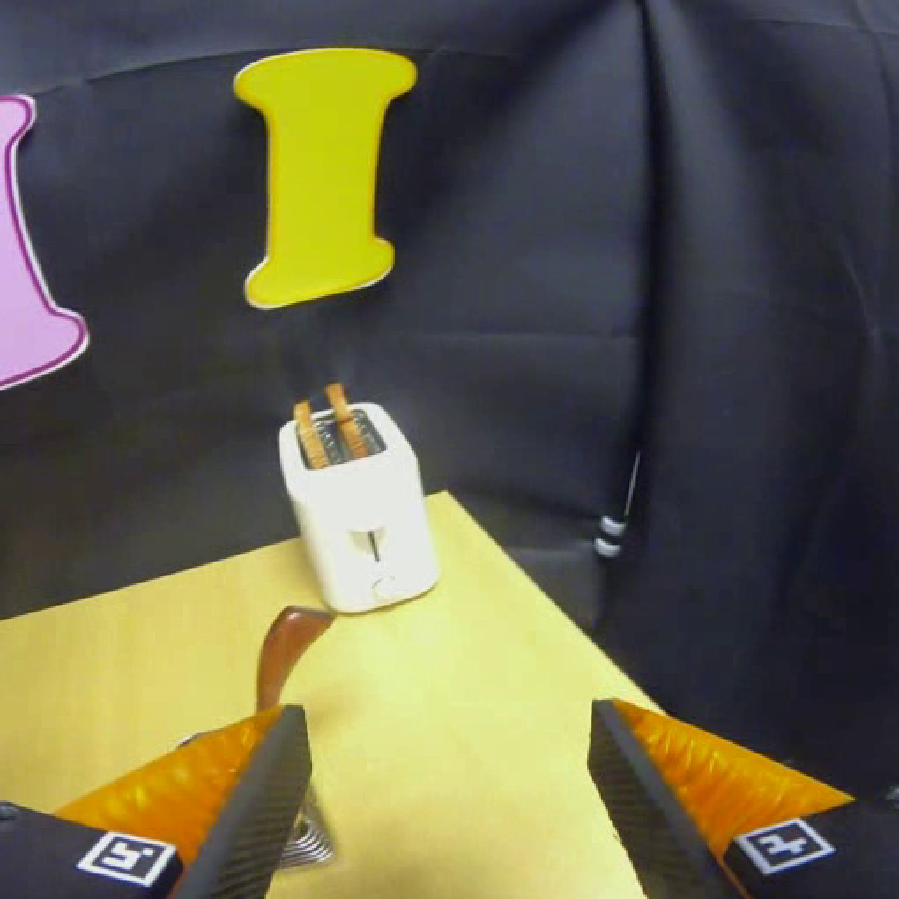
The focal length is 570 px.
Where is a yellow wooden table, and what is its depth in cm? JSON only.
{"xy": [457, 887], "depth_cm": 29.1}
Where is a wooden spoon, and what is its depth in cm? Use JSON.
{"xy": [288, 649], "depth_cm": 30.7}
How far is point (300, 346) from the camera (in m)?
0.59
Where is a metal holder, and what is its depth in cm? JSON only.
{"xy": [307, 841], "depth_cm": 28.9}
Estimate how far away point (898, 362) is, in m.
0.39
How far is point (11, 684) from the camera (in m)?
0.49
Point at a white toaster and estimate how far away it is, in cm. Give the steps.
Location: (360, 520)
Opposite edges: (295, 516), (421, 477)
Size in the image = sqrt((421 - 295)**2 + (516 - 477)**2) = 132 px
True size ~ 12.6 cm
Distance from the camera = focal length * true size / size in the image = 570 * 12.6 / 132 = 54.4 cm
